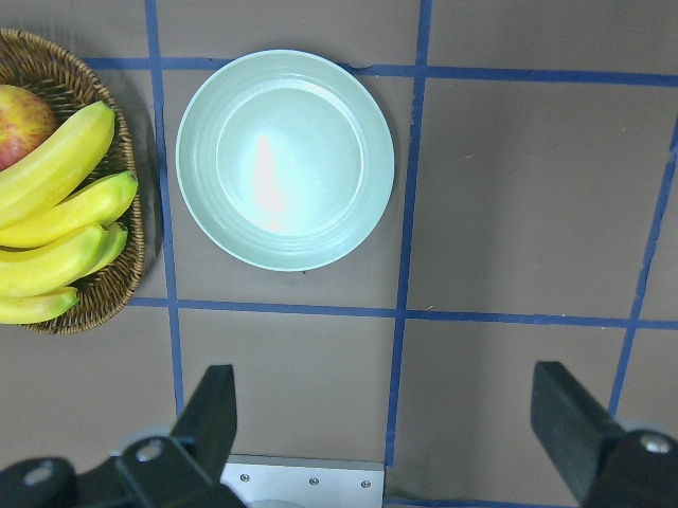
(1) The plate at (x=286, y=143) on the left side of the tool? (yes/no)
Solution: Yes
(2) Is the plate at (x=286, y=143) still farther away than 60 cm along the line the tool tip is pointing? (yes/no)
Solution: No
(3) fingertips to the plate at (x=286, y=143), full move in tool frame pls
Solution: Left by 7.5 cm; up by 7.6 cm; forward by 31.7 cm
